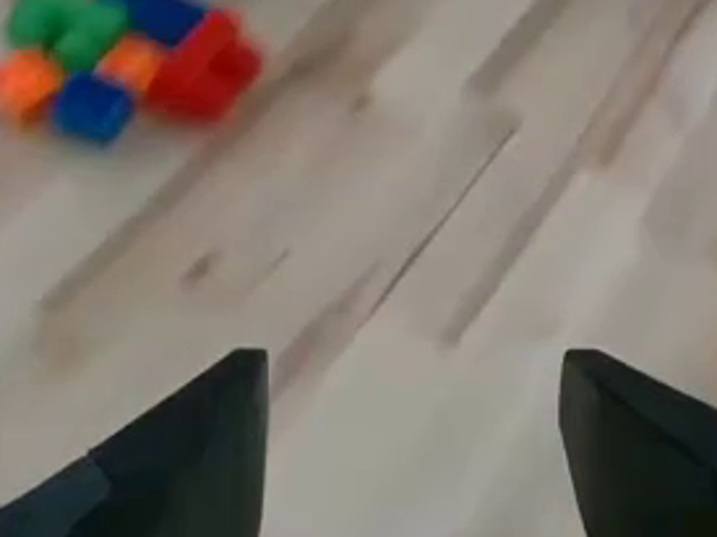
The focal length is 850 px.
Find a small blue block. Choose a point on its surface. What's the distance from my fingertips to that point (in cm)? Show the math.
Where the fingertips would meet: pixel (419, 382), depth ≈ 11.0 cm
Small blue block: pixel (92, 105), depth ≈ 44.5 cm
Forward = object depth − fingertip depth = 44.5 − 11.0 = 33.5 cm
Right of the fingertips ≈ -14.1 cm
Down from the fingertips ≈ -8.7 cm
Total distance = √(forward² + right² + down²) = √(33.5² + (-14.1)² + (-8.7)²) = 37.4 cm
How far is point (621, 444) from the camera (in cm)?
8.7
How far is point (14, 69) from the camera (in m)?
0.45
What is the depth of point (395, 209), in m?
0.47
